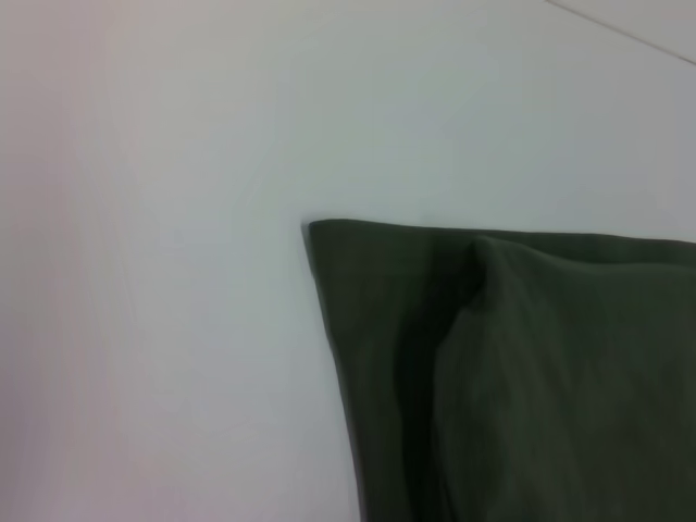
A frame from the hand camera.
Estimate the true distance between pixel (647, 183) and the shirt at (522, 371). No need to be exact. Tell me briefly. Measured point to point, pixel (647, 183) and the shirt at (522, 371) are 15 centimeters apart.
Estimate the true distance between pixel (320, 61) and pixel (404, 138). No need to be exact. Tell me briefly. Measured point to point, pixel (320, 61) and pixel (404, 138) are 4 centimeters apart.
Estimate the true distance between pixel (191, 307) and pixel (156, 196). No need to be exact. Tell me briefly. Measured point to point, pixel (191, 307) and pixel (156, 196) are 4 centimeters apart.
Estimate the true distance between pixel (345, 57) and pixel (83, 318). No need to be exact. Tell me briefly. Measured point to point, pixel (345, 57) and pixel (83, 318) are 14 centimeters apart.
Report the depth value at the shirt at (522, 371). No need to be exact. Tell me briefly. In camera coordinates, the shirt at (522, 371) has a depth of 23 centimeters.
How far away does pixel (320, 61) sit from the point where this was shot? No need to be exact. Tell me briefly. From the lens, pixel (320, 61) is about 25 centimeters away.
